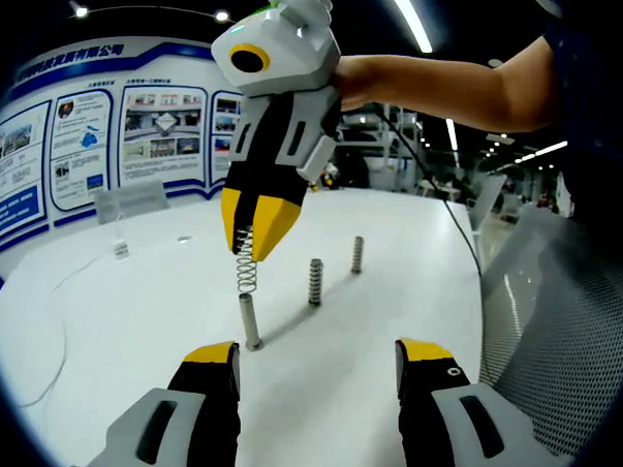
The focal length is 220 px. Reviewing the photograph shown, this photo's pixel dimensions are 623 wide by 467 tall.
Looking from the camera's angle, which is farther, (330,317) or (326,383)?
(330,317)

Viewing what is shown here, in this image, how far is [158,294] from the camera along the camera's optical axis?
243 mm

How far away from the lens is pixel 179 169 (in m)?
1.811

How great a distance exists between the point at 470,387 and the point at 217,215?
0.770 meters

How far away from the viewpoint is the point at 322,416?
0.115 m

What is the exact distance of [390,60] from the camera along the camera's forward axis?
0.493 ft

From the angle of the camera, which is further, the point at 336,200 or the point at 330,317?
the point at 336,200

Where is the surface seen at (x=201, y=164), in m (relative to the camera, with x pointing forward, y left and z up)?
(1.997, 1.134, 0.721)

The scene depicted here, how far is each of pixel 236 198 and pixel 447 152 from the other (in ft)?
14.745

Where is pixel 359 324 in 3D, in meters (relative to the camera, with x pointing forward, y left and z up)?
(0.218, -0.051, -0.098)

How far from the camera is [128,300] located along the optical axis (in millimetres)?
217

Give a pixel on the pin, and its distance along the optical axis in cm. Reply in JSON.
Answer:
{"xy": [250, 322], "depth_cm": 16.7}

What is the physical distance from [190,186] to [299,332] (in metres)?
2.216

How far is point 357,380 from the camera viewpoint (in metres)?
0.147

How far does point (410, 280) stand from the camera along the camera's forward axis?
31.1 centimetres

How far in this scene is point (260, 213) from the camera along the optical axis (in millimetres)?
136

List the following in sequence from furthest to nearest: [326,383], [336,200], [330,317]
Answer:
1. [336,200]
2. [330,317]
3. [326,383]

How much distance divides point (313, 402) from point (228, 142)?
2509mm
